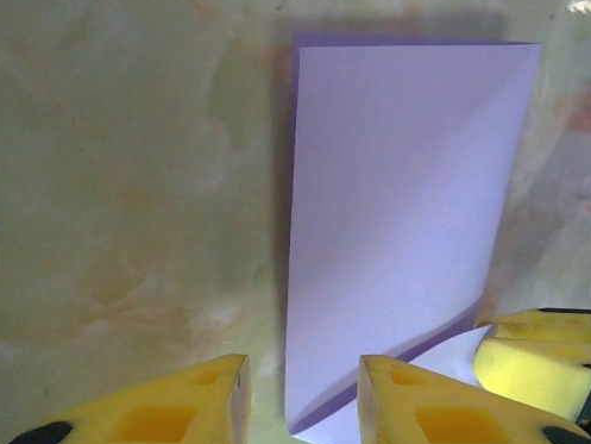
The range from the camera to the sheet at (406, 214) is 140 mm.
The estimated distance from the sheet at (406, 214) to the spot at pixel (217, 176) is 69 mm.
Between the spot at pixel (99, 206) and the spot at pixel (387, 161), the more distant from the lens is the spot at pixel (387, 161).
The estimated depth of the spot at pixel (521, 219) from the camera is 214 mm.
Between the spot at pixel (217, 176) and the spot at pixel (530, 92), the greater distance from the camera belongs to the spot at pixel (530, 92).
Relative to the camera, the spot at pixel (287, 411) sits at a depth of 129 mm.
